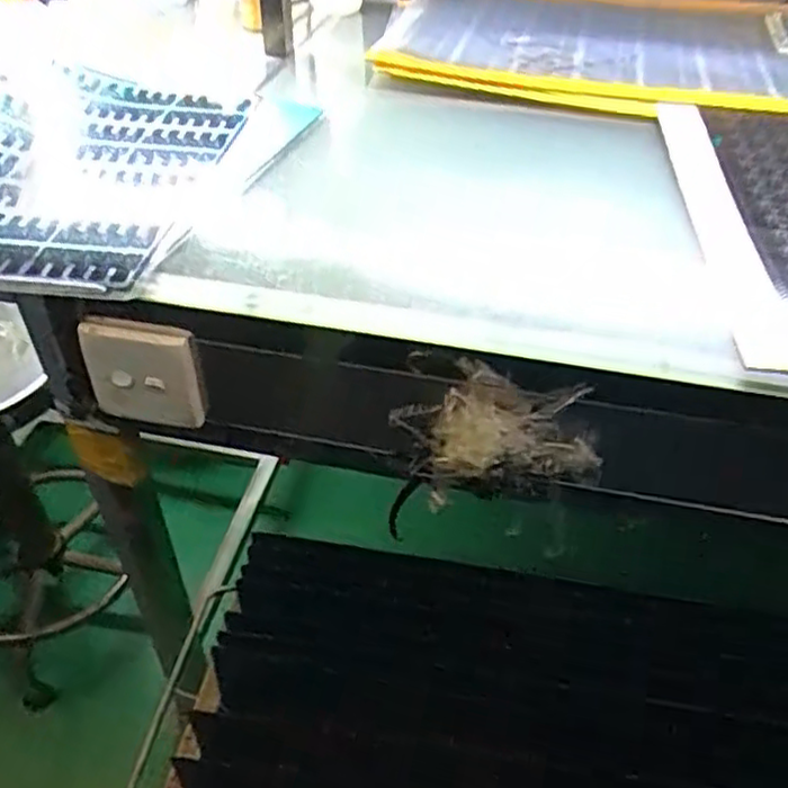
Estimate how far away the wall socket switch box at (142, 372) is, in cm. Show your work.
Endpoints: (87, 372), (201, 372)
Actual size ≈ 9.0 cm
Size in the image = 201 - 87 = 114 px
Focal length ≈ 760 px
Depth = focal length · actual size / size in the image = 760 · 9.0 / 114 = 60.0 cm
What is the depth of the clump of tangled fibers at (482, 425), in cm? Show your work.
Endpoints: (410, 464), (601, 462)
Actual size ≈ 13.8 cm
Size in the image = √((601 - 410)² + (464 - 462)²) = 191 px
Depth = focal length · actual size / size in the image = 760 · 13.8 / 191 = 54.9 cm
